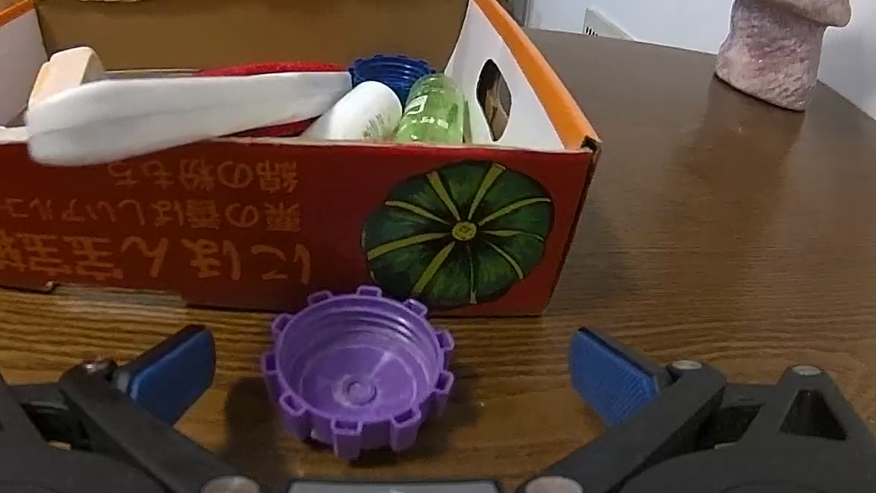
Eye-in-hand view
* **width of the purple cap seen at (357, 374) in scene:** 52 mm
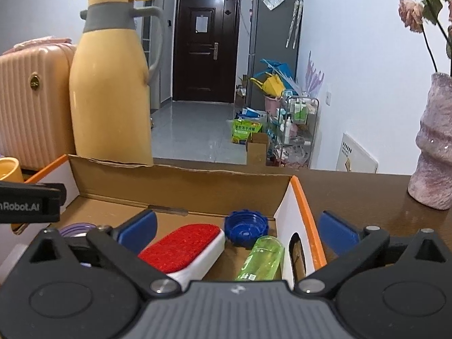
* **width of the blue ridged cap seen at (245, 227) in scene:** 53 mm
